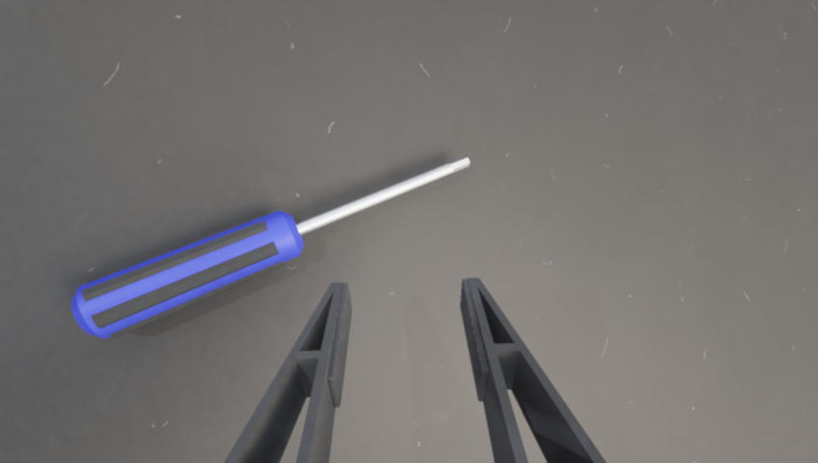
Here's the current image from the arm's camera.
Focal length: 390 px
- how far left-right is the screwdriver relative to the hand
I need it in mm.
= left by 67
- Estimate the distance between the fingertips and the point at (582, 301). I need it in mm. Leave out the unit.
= 141
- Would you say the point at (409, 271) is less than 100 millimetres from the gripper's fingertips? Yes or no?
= Yes.
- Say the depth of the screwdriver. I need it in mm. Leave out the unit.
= 134
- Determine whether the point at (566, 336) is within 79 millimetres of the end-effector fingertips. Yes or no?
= No.
